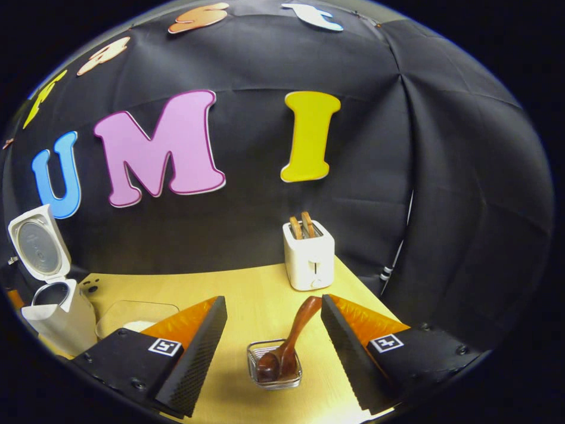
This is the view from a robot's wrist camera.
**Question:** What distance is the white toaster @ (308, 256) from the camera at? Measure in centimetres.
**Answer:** 45.9cm

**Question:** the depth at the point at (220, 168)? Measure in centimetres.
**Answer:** 46.0cm

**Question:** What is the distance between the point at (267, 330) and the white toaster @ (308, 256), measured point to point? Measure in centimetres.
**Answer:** 22.8cm

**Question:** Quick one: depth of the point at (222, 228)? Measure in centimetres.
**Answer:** 55.4cm

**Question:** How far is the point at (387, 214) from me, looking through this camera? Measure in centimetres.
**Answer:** 59.0cm

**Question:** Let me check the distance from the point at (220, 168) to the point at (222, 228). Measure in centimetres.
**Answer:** 20.7cm

